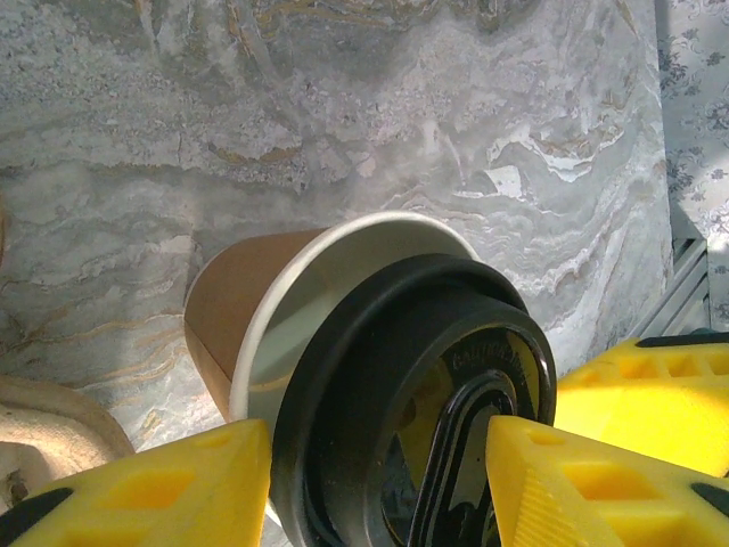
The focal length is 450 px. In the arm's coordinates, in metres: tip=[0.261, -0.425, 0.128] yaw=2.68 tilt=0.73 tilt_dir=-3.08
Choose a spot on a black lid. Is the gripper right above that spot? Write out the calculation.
Black lid: pixel (365, 352)
Spot straight below the gripper: (376, 442)
Gap right in the picture ≈ 0.001 m
Gap up in the picture ≈ 0.018 m
Picture right, in the arm's axes = (cos(yaw), sin(yaw)) = (cos(2.68), sin(2.68)) = (-0.895, 0.445)
Picture up, in the arm's axes = (-sin(yaw), cos(yaw)) = (-0.445, -0.895)
Move = gap right × picture right + gap up × picture up = 0.001 × (-0.895, 0.445) + 0.018 × (-0.445, -0.895) = (-0.009, -0.016) m
Target = tip + move = (0.261, -0.425) + (-0.009, -0.016) = (0.252, -0.441) m
Length of the move = √((-0.009)² + (-0.016)²) = 0.018 m
Lined up (within 0.02 m)? 0.018 < 0.02, so yes
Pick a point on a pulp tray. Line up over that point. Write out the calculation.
Pulp tray: pixel (46, 439)
Spot straight below the gripper: (376, 442)
Gap right in the picture ≈ -0.055 m
Gap up in the picture ≈ -0.004 m
Picture right, in the arm's axes = (cos(yaw), sin(yaw)) = (cos(2.68), sin(2.68)) = (-0.895, 0.445)
Picture up, in the arm's axes = (-sin(yaw), cos(yaw)) = (-0.445, -0.895)
Move = gap right × picture right + gap up × picture up = -0.055 × (-0.895, 0.445) + (-0.004) × (-0.445, -0.895) = (0.051, -0.021) m
Target = tip + move = (0.261, -0.425) + (0.051, -0.021) = (0.312, -0.446) m
Length of the move = √(0.051² + (-0.021)²) = 0.055 m
Lined up before the move (within 0.02 m)? 0.055 ≥ 0.02, so no
